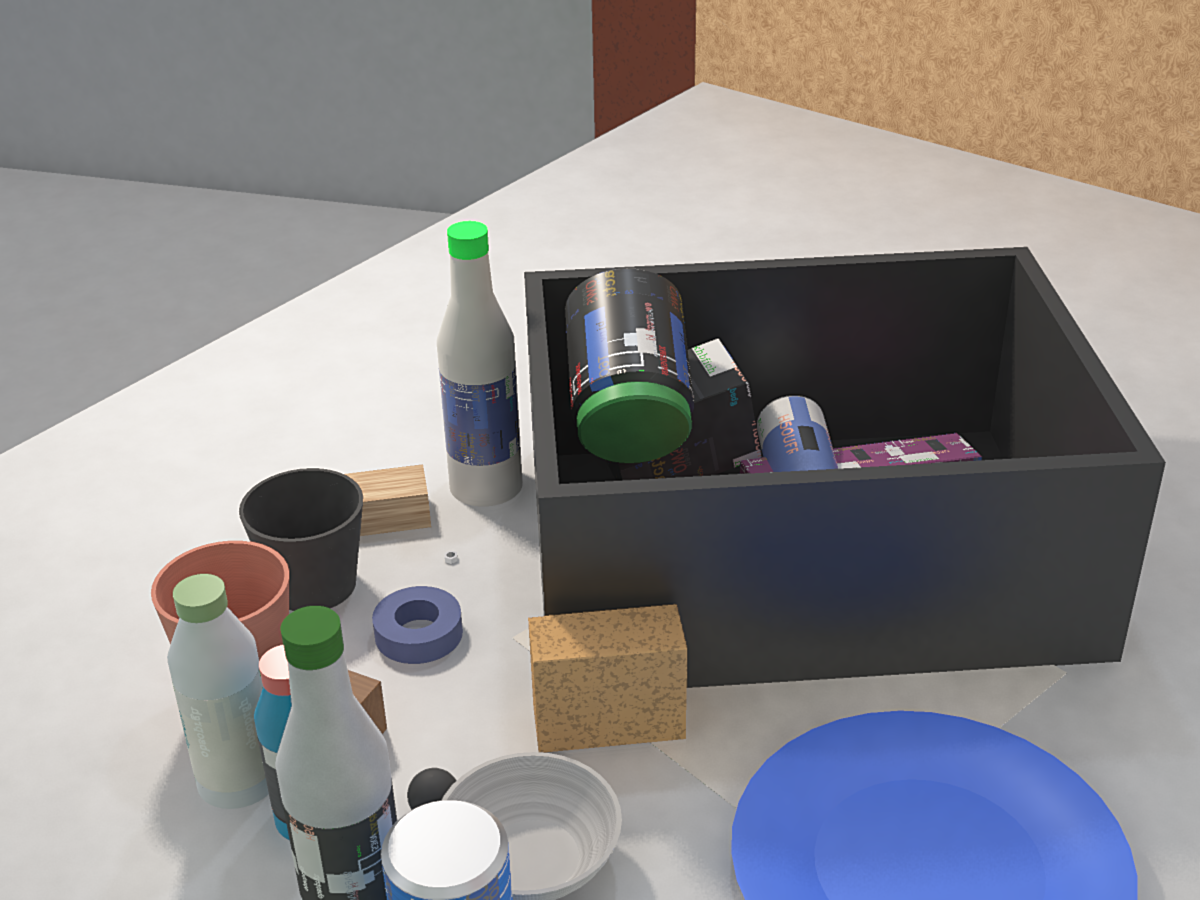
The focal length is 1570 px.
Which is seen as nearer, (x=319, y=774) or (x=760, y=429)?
(x=319, y=774)

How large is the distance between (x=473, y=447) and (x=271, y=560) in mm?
229

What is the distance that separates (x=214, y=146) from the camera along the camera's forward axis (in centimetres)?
373.0

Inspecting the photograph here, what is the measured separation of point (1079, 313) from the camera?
149.8cm

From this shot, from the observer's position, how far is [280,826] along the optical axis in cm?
97.6

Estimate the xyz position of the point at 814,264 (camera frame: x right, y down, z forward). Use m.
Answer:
(0.168, -0.145, 1.230)

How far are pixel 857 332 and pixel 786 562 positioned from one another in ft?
1.00

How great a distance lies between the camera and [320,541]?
1110mm

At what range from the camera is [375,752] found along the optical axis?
835 mm

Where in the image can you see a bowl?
(546,819)

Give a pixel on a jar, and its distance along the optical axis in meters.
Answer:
(629,365), 1.091 meters

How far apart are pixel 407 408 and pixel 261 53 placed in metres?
2.41

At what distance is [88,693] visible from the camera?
3.580 feet

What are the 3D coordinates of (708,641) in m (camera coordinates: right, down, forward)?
(0.073, 0.129, 1.060)

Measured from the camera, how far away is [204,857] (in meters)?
0.97

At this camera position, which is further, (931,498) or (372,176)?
(372,176)

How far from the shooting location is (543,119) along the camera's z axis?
346.8 centimetres

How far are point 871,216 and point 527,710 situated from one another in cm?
81.6

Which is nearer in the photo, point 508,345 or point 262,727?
point 262,727
